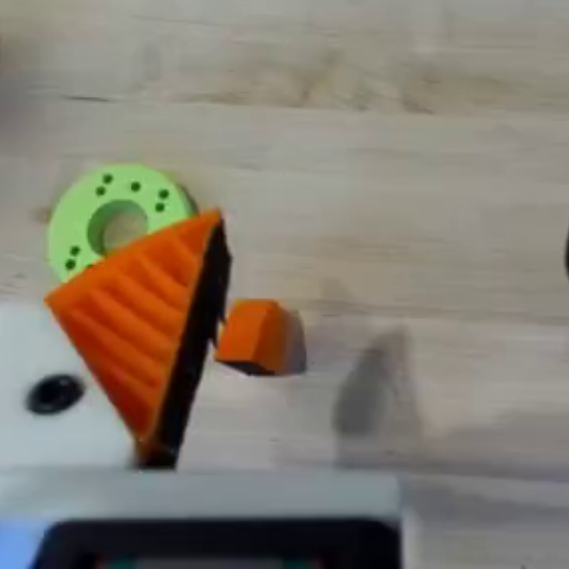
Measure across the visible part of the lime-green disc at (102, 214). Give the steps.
Actual size: about 8.3 cm
Opposite edges: (48, 243), (170, 180)
Size in the image = sqrt((170 - 48)^2 + (243 - 180)^2) = 137 px
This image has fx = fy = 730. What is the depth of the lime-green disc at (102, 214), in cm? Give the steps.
Distance = focal length * actual size / size in the image = 730 * 8.3 / 137 = 44.2 cm
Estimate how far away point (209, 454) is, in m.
0.42
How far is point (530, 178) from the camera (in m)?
0.47
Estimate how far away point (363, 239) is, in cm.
46.0
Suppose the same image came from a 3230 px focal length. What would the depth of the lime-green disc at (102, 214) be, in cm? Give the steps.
Distance = focal length * actual size / size in the image = 3230 * 8.3 / 137 = 195.7 cm
